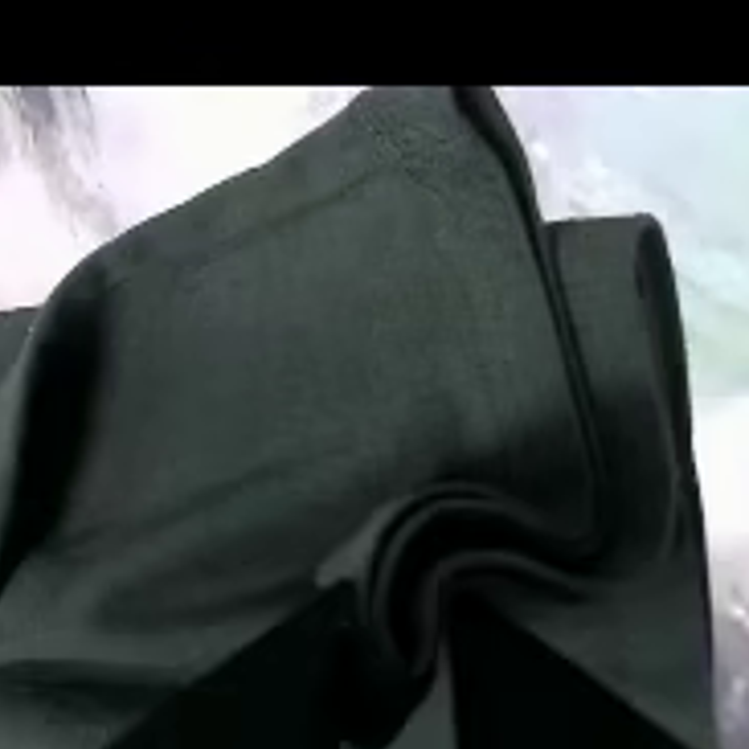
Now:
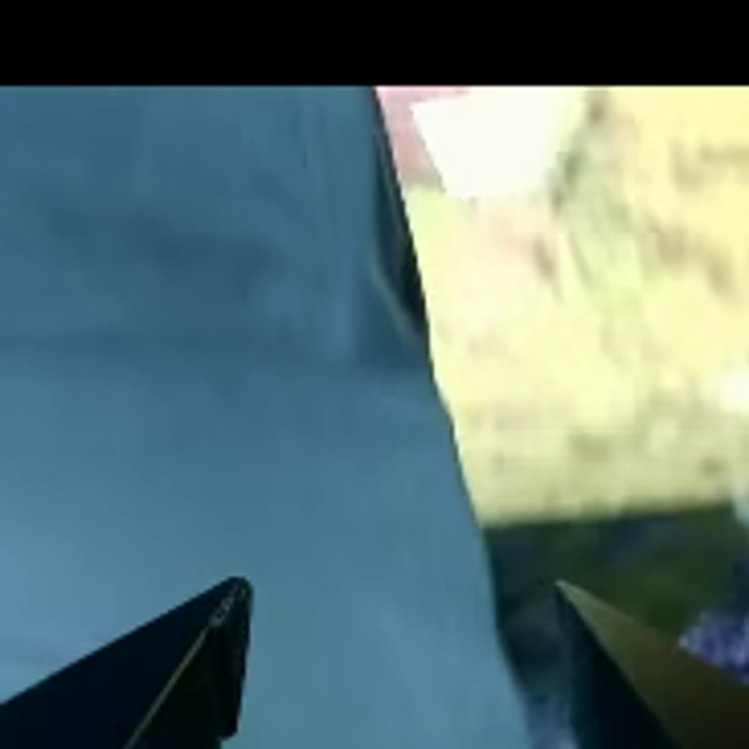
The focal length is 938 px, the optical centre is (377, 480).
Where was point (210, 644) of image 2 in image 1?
on the gripper
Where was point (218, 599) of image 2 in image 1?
on the gripper
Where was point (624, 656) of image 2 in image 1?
on the gripper
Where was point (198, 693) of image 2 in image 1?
on the gripper
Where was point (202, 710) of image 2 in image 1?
on the gripper
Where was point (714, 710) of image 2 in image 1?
on the gripper
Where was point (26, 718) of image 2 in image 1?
on the gripper
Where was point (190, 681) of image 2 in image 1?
on the gripper
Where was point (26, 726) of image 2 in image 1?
on the gripper
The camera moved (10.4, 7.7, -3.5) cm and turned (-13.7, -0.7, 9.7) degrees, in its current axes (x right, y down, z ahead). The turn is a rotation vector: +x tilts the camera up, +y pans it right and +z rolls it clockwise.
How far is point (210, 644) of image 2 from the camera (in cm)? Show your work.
Match in image 1: it moves with the camera, so can't triangulate
Depth ≈ 14.1 cm
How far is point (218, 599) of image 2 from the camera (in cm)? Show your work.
Match in image 1: it moves with the camera, so can't triangulate
Depth ≈ 15.1 cm
